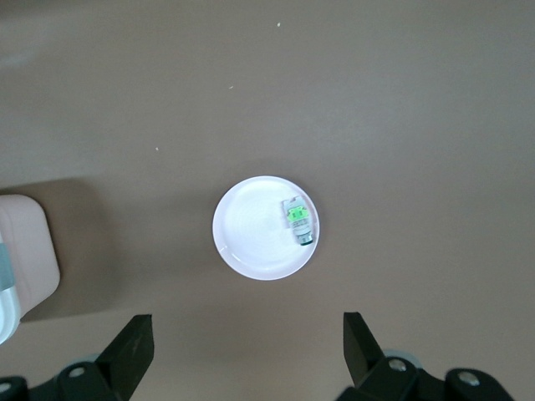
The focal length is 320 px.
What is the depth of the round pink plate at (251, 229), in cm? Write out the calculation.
True span ≈ 18.6 cm
Opposite edges: (212, 228), (319, 228)
Span in pixels = 319 − 212 = 107 px
Depth = focal length × true span / span in pixels = 320 × 18.6 / 107 = 55.6 cm
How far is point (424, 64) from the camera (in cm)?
53.0
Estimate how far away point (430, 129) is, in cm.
54.3
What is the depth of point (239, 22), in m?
0.532
